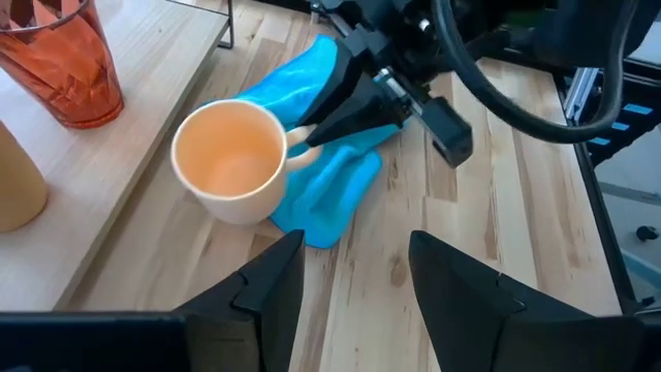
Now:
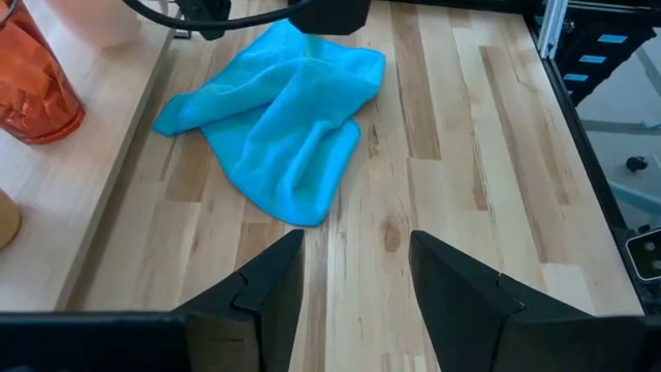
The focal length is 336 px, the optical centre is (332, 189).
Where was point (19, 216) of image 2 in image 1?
[46, 194]
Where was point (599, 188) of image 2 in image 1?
[611, 256]
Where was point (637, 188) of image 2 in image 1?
[645, 258]
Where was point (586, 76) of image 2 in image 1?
[607, 141]
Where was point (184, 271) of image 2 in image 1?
[191, 273]
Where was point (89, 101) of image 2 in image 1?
[130, 94]
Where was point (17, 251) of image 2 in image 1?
[38, 229]
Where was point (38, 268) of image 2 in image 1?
[55, 248]
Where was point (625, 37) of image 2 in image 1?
[650, 110]
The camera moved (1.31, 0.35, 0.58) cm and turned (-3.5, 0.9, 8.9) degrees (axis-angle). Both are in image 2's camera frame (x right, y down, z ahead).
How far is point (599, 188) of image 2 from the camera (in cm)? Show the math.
Match in image 1: (611, 256)
Lens distortion: small
With the camera's turn undone = (611, 256) rotated by (3.5, -0.9, -8.9) degrees = (606, 192)
Shift in x = 606 - 599 = 7 px, too small to triangulate
Estimated depth ≈ 40.3 cm
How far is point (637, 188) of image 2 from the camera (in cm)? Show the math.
Match in image 1: (645, 258)
Lens distortion: small
With the camera's turn undone = (645, 258) rotated by (3.5, -0.9, -8.9) degrees = (639, 188)
Shift in x = 639 - 637 = 2 px, too small to triangulate
Estimated depth ≈ 127.3 cm
